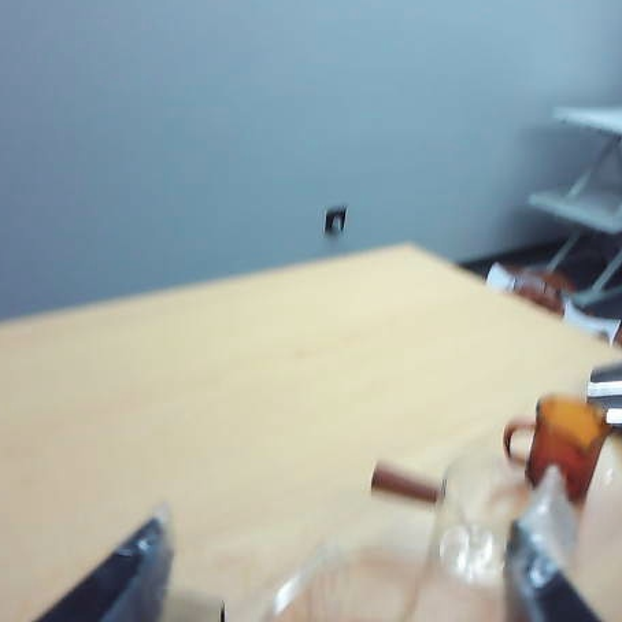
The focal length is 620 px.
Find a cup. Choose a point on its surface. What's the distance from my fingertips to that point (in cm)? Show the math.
Where the fingertips would meet: at (333, 544), depth ≈ 9.5 cm
Cup: at (569, 429), depth ≈ 46.9 cm
Ahead = object depth - fingertip depth = 46.9 - 9.5 = 37.4 cm
Right of the fingertips ≈ 14.1 cm
Down from the fingertips ≈ 6.3 cm
Straight-line distance = √(ahead² + right² + down²) = √(37.4² + 14.1² + 6.3²) = 40.5 cm
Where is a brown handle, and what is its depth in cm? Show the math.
Location: (389, 478)
Edge pixels: (373, 476), (439, 490)
Span in pixels = √((439 - 373)² + (490 - 476)²) = 67 px
True span ≈ 4.4 cm
Distance = focal length · true span / span in pixels = 620 · 4.4 / 67 = 40.7 cm
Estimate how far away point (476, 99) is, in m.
2.487
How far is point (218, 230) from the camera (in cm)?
197.1
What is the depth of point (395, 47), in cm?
213.0
